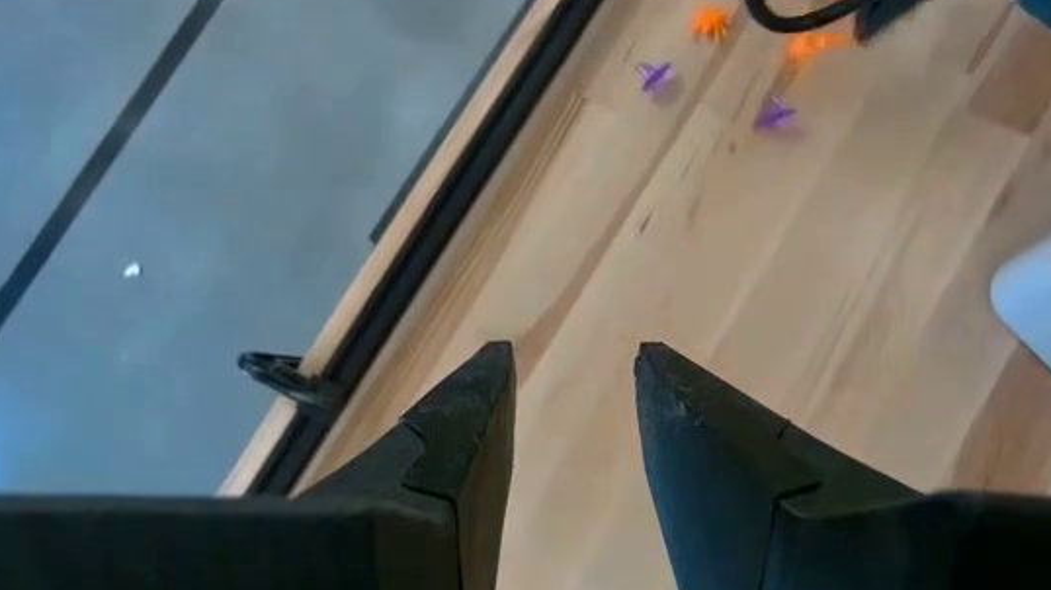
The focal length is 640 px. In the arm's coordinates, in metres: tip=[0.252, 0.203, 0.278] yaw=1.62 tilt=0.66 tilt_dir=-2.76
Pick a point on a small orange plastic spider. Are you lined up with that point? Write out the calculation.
Small orange plastic spider: at (712, 18)
Spot straight below the gripper: (665, 421)
Gap right in the picture ~ 0.049 m
Gap up in the picture ~ 0.260 m
Picture right, in the arm's axes = (cos(yaw), sin(yaw)) = (cos(1.62), sin(1.62)) = (-0.049, 0.999)
Picture up, in the arm's axes = (-sin(yaw), cos(yaw)) = (-0.999, -0.049)
Move = gap right * picture right + gap up * picture up = 0.049 * (-0.049, 0.999) + 0.260 * (-0.999, -0.049) = (-0.262, 0.036) m
New position = tip + move = (0.252, 0.203) + (-0.262, 0.036) = (-0.010, 0.239) m
Length of the move = sqrt((-0.262)**2 + 0.036**2) = 0.264 m
Lined up (within 0.02 m)? 0.264 >= 0.02, so no
